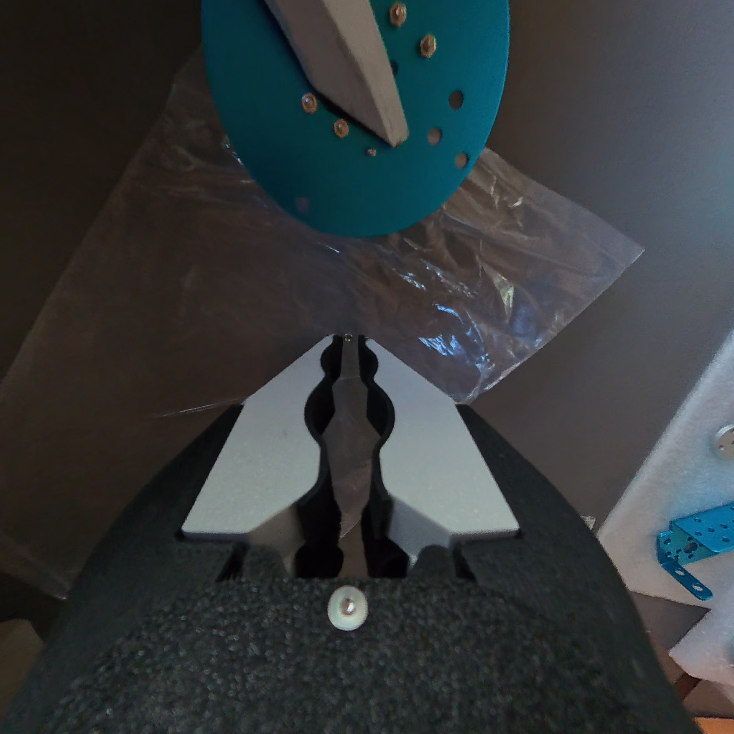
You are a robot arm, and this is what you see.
Q1. Estimate the distance between the camera and the plate at <300, 169>. (Unit: cm)
A1. approximately 9.8 cm

Q2. Of the two, the spot at <386, 543> and the dark grey table at <604, 82>, which one is farther back?
A2. the spot at <386, 543>

Q3. Can you tell how far the spot at <199, 490> is from the camera, in cm?
A3. approximately 6.9 cm

Q4. Distance from camera to the spot at <475, 314>: does it exceed 25 cm? Return a boolean.
A4. false

Q5. What's the 3D distance the plate at <300, 169> to the dark grey table at <604, 82>, in cm?
A5. approximately 13.1 cm

Q6. Of the spot at <598, 167> and the spot at <151, 26>, which has the smaller depth?
A6. the spot at <151, 26>

Q7. camera to the spot at <695, 430> distance pls
(Unit: cm)
A7. approximately 18.7 cm

